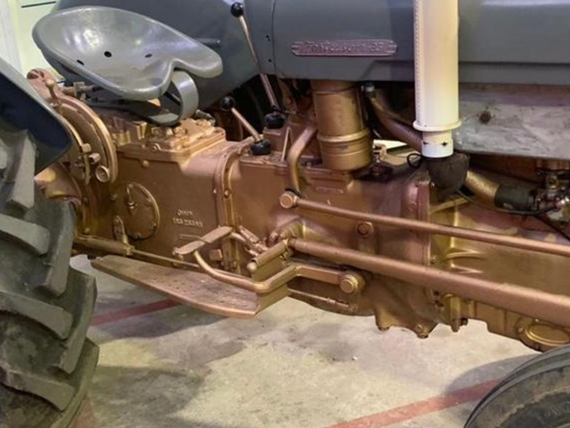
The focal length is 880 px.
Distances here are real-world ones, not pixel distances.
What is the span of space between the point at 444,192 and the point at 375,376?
90 cm

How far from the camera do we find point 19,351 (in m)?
1.65

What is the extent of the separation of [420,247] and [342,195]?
8.4 inches

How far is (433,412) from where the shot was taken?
2.23 meters

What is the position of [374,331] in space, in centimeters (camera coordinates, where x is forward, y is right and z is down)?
(271, 28, 36)

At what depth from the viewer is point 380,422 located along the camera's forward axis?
220 centimetres

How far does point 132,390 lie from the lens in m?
2.45

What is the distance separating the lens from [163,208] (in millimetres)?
2249

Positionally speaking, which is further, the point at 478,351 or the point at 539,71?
the point at 478,351

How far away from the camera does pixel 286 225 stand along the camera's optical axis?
1.97m

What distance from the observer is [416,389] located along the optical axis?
7.70 ft

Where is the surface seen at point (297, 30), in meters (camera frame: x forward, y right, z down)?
(1.69, 0.02, -0.35)

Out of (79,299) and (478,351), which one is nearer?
(79,299)

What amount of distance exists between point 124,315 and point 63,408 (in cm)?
123

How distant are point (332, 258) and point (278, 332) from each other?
3.03 ft

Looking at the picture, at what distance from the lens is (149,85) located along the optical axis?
6.87 feet

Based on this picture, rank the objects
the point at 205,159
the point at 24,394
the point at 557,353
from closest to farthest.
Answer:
the point at 557,353 < the point at 24,394 < the point at 205,159

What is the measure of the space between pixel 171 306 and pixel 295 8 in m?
1.59

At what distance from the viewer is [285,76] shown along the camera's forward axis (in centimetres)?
176

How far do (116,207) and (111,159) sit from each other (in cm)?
15

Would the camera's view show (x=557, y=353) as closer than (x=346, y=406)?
Yes

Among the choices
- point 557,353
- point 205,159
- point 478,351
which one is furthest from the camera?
point 478,351

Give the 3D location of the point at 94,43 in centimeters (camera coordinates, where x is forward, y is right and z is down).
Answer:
(231, -50, -45)
